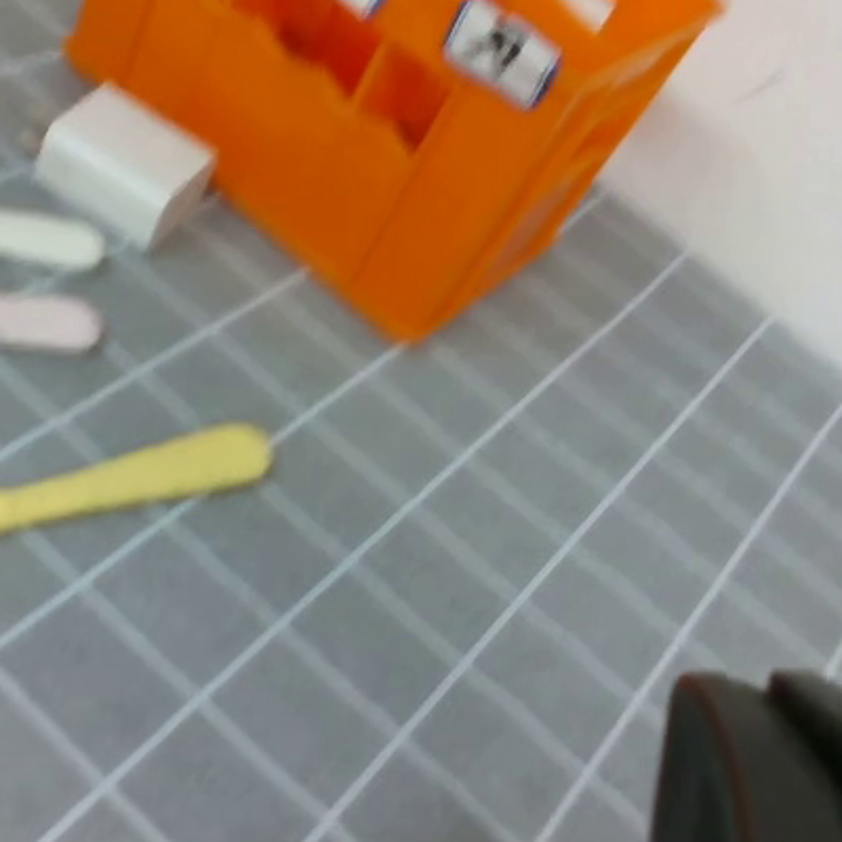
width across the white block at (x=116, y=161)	6.1 centimeters
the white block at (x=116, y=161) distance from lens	47.0 centimeters
